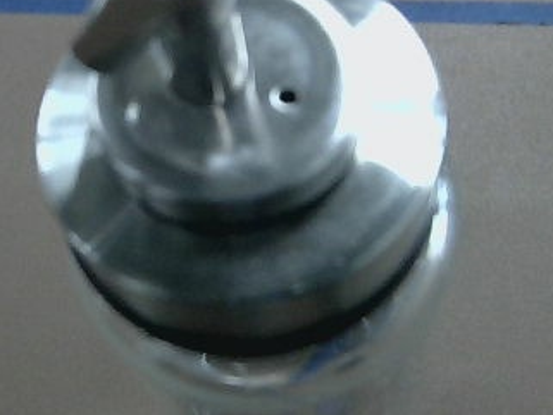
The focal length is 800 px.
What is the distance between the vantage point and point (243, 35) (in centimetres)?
9.6

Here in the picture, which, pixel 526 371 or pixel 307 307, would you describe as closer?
pixel 307 307

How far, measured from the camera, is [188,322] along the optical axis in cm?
9.7

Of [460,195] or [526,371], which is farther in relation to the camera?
[460,195]

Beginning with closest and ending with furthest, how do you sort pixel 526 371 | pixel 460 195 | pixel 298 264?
pixel 298 264
pixel 526 371
pixel 460 195

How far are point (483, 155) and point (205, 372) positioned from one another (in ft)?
0.627

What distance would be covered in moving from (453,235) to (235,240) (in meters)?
0.185

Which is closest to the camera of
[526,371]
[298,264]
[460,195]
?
[298,264]

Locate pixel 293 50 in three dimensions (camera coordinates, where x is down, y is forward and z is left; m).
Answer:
(-0.019, 0.096, -0.002)

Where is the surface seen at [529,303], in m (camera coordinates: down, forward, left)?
(0.029, 0.258, -0.077)

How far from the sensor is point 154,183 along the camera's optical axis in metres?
0.091

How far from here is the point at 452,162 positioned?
0.278 m

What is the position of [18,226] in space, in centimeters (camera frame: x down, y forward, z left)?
(0.7, 27.8, 9.2)

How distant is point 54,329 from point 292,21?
0.192m

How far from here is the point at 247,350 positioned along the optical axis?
0.103m

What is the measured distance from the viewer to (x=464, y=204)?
0.272 metres

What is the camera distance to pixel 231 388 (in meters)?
0.113

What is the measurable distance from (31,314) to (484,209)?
15.4cm

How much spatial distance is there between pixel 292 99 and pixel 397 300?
0.031m

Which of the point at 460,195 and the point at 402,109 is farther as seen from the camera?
the point at 460,195

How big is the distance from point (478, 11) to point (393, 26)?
212 mm

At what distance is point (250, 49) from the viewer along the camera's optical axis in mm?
96

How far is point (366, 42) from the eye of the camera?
10.2 cm
